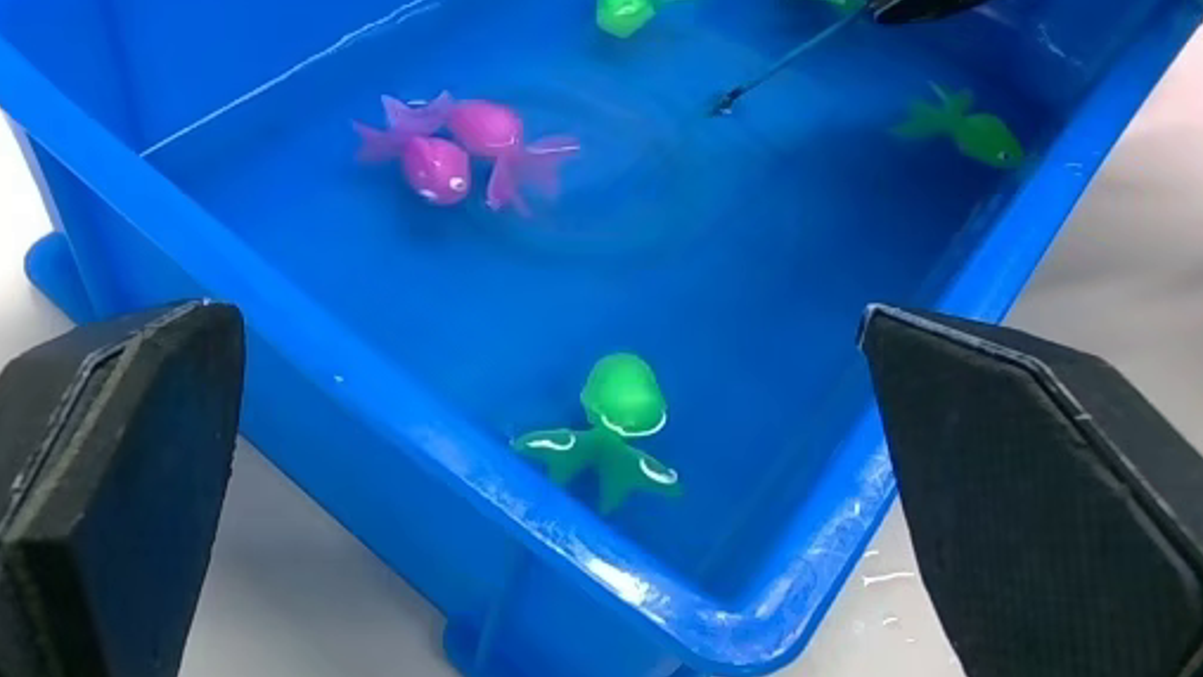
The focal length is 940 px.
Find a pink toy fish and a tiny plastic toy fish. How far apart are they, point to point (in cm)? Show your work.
Pink toy fish: pixel (439, 171), depth ≈ 23.5 cm
Tiny plastic toy fish: pixel (623, 401), depth ≈ 20.2 cm
Gap across the image ≈ 7.1 cm
Depth gap = 23.5 - 20.2 = 3.3 cm
Distance = √(gap across the image² + depth gap²) = √(7.1² + 3.3²) = 7.8 cm
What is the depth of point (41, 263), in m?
0.216
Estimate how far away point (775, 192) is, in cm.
26.2
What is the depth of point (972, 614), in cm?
8.0
